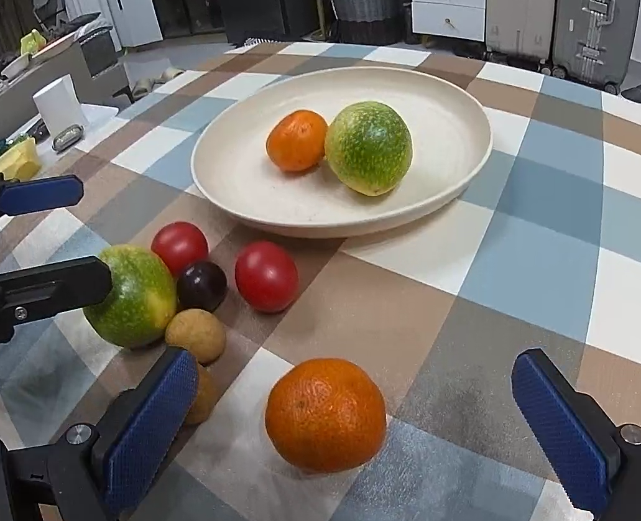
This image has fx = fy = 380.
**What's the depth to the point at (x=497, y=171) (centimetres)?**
22.2cm

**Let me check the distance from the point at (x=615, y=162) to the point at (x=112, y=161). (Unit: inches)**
17.0in

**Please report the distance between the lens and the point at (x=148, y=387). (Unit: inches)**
3.5in

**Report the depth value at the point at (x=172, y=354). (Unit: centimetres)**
10.6cm

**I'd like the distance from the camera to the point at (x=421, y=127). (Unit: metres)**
0.257m

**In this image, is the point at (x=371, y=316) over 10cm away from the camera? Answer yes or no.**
yes

